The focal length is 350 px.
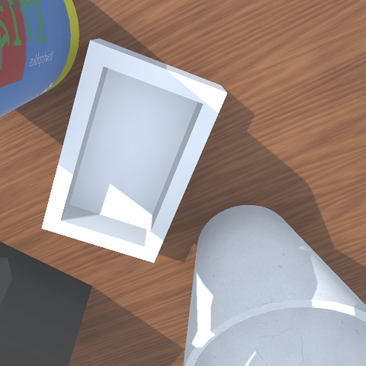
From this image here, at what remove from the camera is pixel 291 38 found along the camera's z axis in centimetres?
15.8

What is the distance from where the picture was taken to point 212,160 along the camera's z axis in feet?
0.592

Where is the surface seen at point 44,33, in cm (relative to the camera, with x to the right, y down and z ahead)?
(-4.4, -4.8, 11.0)

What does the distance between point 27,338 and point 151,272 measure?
7.4 cm

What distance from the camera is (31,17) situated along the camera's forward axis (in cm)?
9.9

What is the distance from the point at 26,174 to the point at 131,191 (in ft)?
0.183

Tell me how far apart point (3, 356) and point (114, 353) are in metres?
0.102

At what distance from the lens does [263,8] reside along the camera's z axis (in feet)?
0.500

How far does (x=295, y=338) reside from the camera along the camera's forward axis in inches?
6.81

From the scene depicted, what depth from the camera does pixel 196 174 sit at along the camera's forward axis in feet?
0.601

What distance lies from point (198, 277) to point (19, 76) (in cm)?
10.6

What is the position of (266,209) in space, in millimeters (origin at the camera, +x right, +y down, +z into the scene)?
(44, 14, 190)

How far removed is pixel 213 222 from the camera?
0.617 feet

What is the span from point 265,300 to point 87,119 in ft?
0.328

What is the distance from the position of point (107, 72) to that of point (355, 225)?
154 millimetres

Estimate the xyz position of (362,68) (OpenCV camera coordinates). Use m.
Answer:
(0.082, -0.052, 0.165)

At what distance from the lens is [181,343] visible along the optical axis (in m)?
0.233

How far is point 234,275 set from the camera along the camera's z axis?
0.132m
